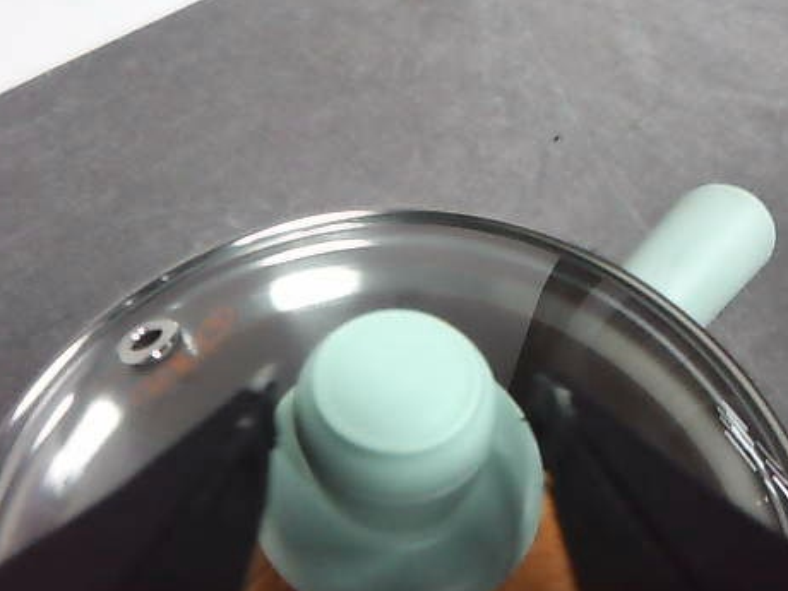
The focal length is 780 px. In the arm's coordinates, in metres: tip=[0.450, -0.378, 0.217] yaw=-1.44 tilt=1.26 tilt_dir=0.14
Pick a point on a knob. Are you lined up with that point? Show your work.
Knob: at (399, 459)
Spot straight below the gripper: (414, 400)
Gap right in the image ~ -0.002 m
Gap up in the image ~ -0.015 m
Image right, in the arm's axes = (cos(yaw), sin(yaw)) = (cos(-1.44), sin(-1.44)) = (0.130, -0.991)
Image up, in the arm's axes = (-sin(yaw), cos(yaw)) = (0.991, 0.130)
Move = gap right * image right + gap up * image up = -0.002 * (0.130, -0.991) + (-0.015) * (0.991, 0.130) = (-0.015, 0.000) m
Goal = tip + move = (0.450, -0.378) + (-0.015, 0.000) = (0.435, -0.378) m
Distance to move = sqrt((-0.015)**2 + 0.000**2) = 0.015 m
Lined up (within 0.02 m)? 0.015 < 0.02, so yes
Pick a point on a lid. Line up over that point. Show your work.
Lid: at (191, 367)
Spot straight below the gripper: (414, 400)
Gap right in the image ~ -0.051 m
Gap up in the image ~ 0.038 m
Image right, in the arm's axes = (cos(yaw), sin(yaw)) = (cos(-1.44), sin(-1.44)) = (0.130, -0.991)
Image up, in the arm's axes = (-sin(yaw), cos(yaw)) = (0.991, 0.130)
Move = gap right * image right + gap up * image up = -0.051 * (0.130, -0.991) + 0.038 * (0.991, 0.130) = (0.031, 0.055) m
Goal = tip + move = (0.450, -0.378) + (0.031, 0.055) = (0.481, -0.323) m
Distance to move = sqrt(0.031**2 + 0.055**2) = 0.063 m
Lined up before the move (within 0.02 m)? 0.063 >= 0.02, so no
